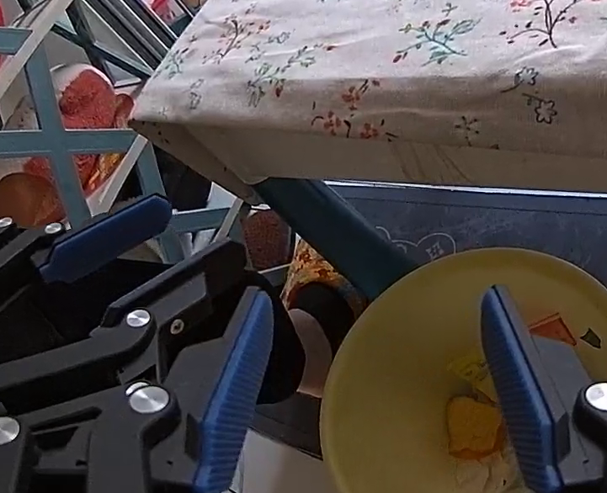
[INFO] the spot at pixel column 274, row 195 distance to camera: 0.422 metres
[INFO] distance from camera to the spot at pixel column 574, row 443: 0.068 metres
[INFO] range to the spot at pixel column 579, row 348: 0.401 metres
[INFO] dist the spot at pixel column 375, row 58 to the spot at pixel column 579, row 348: 0.327 metres
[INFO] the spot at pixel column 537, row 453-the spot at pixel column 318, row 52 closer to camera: The spot at pixel column 537, row 453
